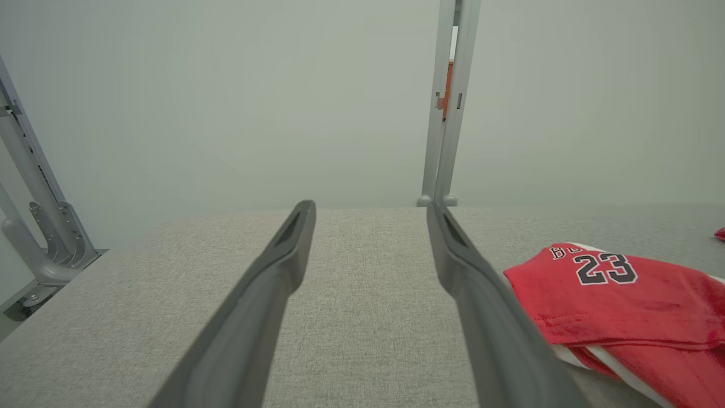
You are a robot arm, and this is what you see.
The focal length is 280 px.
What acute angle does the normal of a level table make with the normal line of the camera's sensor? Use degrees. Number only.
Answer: 61
